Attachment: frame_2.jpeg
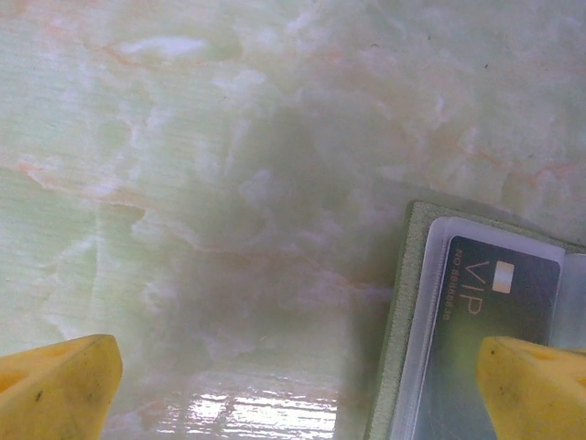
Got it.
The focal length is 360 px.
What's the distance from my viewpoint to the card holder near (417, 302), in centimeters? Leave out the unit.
12.6
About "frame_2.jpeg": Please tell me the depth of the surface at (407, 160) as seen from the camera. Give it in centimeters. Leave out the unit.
14.7
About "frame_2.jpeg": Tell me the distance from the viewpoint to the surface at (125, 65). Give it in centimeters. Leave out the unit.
13.0
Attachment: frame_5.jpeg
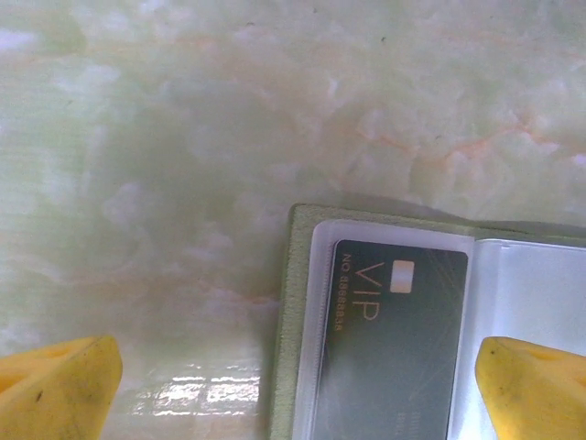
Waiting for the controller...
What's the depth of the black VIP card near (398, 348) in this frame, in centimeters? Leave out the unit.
12.3
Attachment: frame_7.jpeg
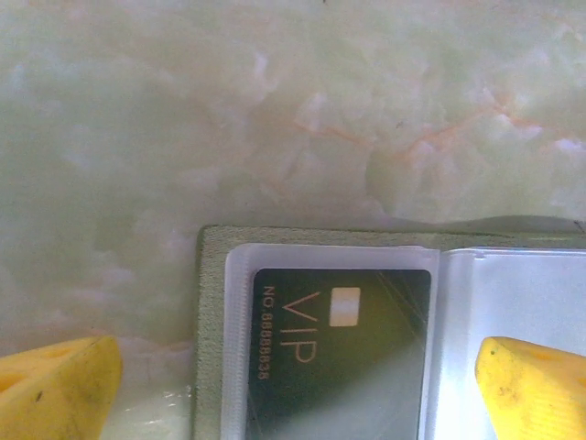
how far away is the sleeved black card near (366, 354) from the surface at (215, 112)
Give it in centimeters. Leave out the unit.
8.2
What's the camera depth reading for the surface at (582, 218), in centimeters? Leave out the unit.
14.3
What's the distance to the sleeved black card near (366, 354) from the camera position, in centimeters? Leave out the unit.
10.6
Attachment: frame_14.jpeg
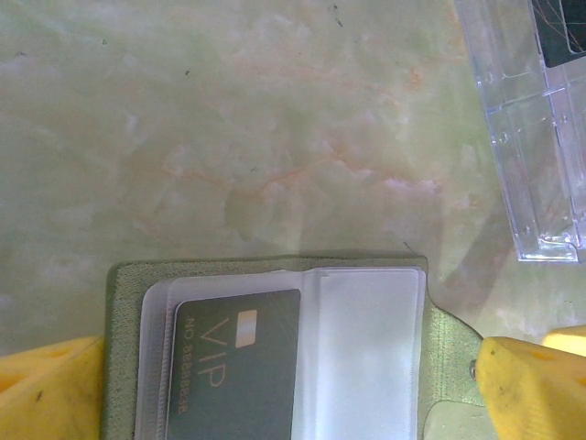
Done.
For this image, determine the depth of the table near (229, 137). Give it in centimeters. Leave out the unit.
14.3
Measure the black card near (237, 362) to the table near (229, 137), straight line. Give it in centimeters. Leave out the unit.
8.4
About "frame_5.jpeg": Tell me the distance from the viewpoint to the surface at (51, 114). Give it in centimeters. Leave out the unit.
11.2
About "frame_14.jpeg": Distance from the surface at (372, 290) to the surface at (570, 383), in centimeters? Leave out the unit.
9.7
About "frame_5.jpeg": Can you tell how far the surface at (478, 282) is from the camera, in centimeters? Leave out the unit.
13.7
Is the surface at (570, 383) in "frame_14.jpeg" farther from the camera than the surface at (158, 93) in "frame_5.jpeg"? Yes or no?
no
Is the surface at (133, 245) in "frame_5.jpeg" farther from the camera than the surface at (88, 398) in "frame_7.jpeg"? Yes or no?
yes
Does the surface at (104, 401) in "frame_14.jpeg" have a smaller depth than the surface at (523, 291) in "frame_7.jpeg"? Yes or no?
yes
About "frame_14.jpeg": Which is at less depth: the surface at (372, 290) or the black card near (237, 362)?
black card near (237, 362)
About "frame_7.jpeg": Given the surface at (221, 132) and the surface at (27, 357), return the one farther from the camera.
surface at (221, 132)
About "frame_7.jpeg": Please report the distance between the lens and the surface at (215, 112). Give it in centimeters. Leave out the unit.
9.9
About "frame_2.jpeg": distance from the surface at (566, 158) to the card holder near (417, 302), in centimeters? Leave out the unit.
10.3
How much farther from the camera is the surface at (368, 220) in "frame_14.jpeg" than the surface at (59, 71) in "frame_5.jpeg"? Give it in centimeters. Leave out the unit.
6.2
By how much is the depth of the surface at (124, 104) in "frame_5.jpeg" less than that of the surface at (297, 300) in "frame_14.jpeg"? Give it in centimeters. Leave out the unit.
2.3
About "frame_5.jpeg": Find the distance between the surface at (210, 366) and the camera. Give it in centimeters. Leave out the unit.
12.5
